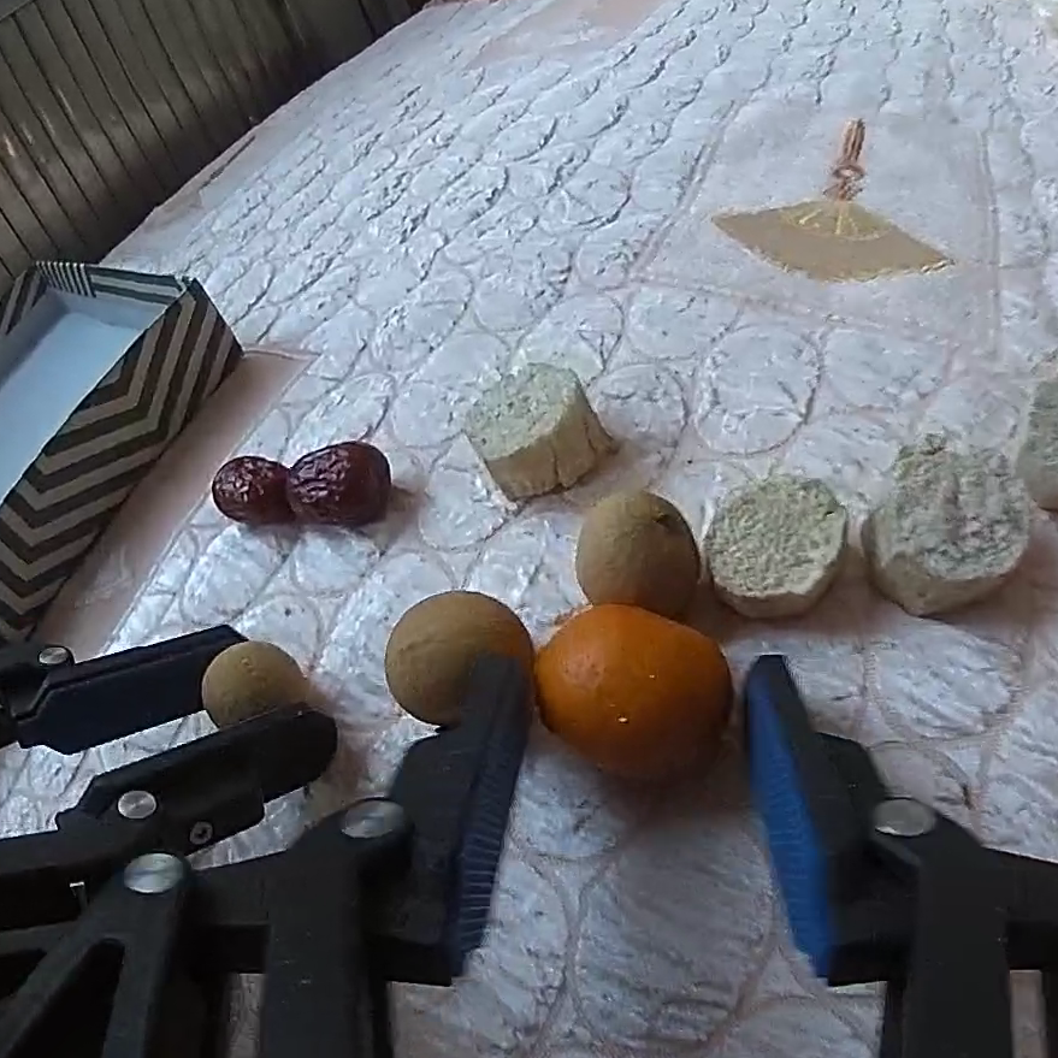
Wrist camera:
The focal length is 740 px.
The orange at pixel (631, 686): how wide, in centimetres? No need to be exact. Format: JSON -> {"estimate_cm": 3}
